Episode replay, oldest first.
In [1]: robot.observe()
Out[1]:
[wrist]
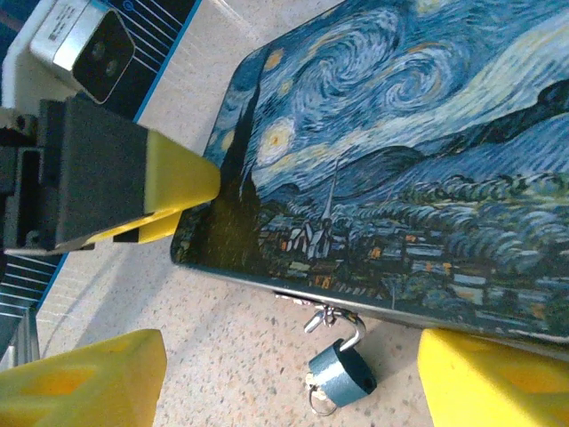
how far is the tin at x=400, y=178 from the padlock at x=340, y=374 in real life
approx. 92 millimetres

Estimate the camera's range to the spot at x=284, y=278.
approx. 114 millimetres

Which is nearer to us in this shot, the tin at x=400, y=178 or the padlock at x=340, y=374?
the tin

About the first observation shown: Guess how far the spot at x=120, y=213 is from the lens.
approx. 136 millimetres

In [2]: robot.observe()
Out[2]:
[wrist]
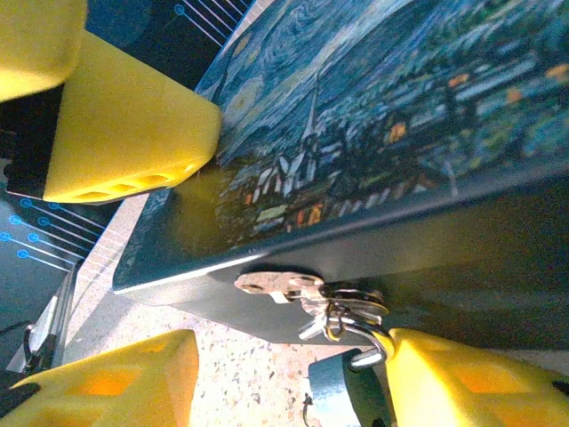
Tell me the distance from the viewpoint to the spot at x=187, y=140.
approx. 98 millimetres

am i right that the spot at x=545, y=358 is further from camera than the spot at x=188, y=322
nope

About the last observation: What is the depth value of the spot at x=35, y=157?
approx. 108 millimetres

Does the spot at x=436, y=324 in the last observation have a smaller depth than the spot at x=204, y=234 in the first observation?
yep

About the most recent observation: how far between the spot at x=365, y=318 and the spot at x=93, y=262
approx. 576 millimetres

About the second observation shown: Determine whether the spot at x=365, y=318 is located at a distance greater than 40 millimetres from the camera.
yep

